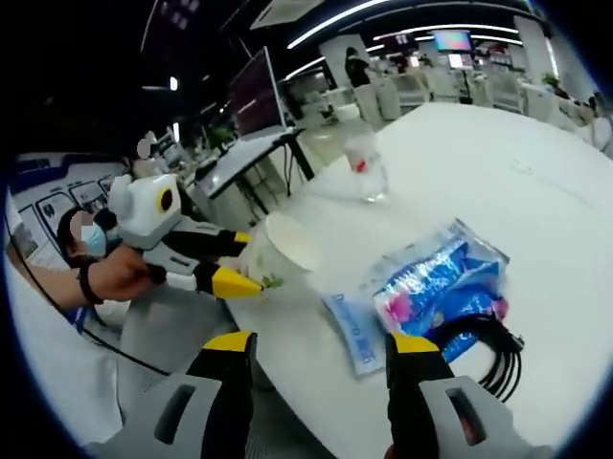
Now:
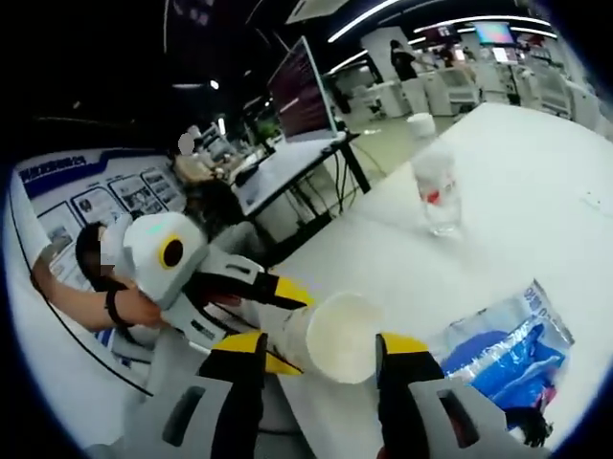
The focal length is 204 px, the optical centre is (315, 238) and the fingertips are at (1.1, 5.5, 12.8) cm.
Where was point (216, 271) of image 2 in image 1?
[189, 230]
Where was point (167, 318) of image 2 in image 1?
[148, 258]
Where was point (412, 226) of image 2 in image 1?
[348, 198]
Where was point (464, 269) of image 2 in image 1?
[392, 221]
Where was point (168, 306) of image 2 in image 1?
[151, 247]
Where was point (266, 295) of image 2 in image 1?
[227, 242]
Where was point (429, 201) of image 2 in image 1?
[358, 171]
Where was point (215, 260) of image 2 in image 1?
[186, 224]
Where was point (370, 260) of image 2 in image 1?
[312, 225]
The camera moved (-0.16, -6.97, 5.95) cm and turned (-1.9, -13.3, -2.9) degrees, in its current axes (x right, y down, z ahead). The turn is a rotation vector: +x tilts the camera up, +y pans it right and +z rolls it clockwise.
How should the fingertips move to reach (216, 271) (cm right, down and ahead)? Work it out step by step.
Match in image 1: (189, 230)
Lens distortion: too large to triangulate
Depth ≈ 17.7 cm
Right of the camera ≈ -9.4 cm
Down from the camera ≈ 3.1 cm
Offset = (right, down, depth) - fingertips = (-9.4, 3.1, 17.7) - (1.1, 5.5, 12.8) = (-10.5, -2.4, 4.9) cm
Between the fingers? no
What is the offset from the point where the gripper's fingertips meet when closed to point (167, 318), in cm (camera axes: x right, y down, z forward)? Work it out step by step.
Match in image 1: (148, 258)
Lens distortion: too large to triangulate
Depth ≈ 13.3 cm
Right of the camera ≈ -13.0 cm
Down from the camera ≈ 7.1 cm
Offset = (right, down, depth) - fingertips = (-13.0, 7.1, 13.3) - (1.1, 5.5, 12.8) = (-14.1, 1.6, 0.5) cm
Between the fingers? no
